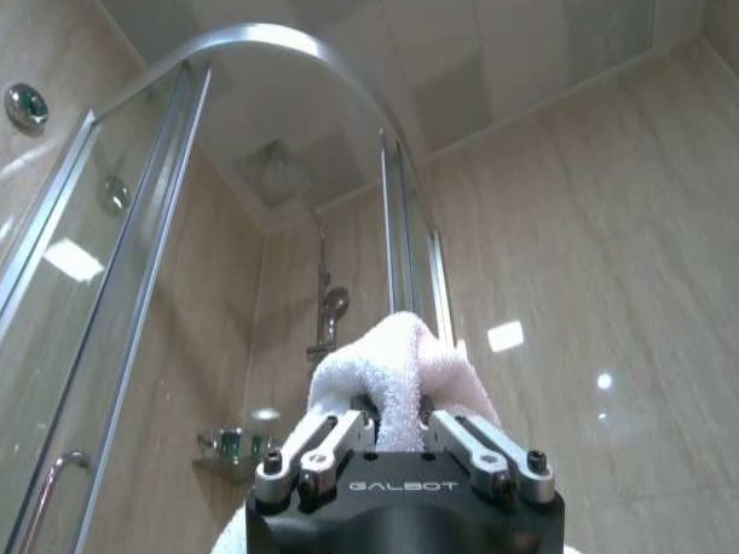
What depth does the camera see point x=388, y=119 at? A rough figure will do.
1.2 m.
Tell me the distance between point x=628, y=261 and point x=388, y=119. A rough figure will do.
0.8 m.
How far from point x=652, y=161 is point x=671, y=41? A rough figure will do.
0.5 m.
I'd like the distance from the camera to point x=671, y=41. A rough figure will do.
1.5 m.
